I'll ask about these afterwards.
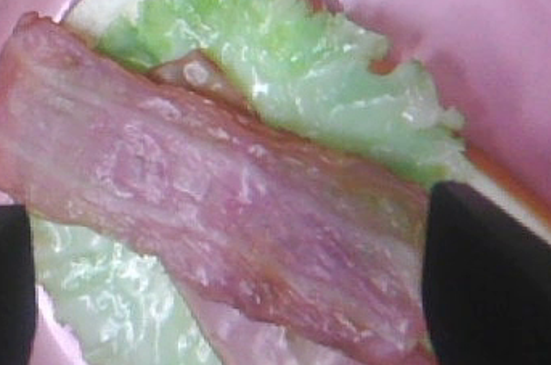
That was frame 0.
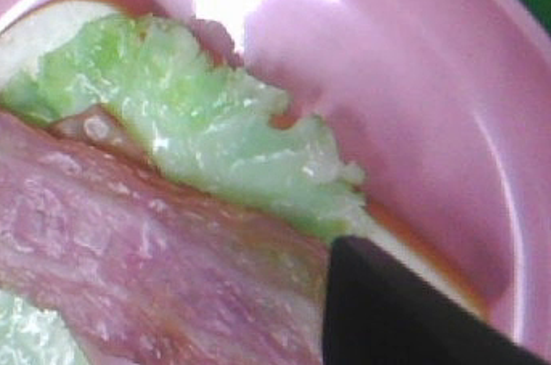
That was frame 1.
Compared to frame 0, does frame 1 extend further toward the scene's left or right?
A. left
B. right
B
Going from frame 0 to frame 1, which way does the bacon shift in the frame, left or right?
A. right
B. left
B
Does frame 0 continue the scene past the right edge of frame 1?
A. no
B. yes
A
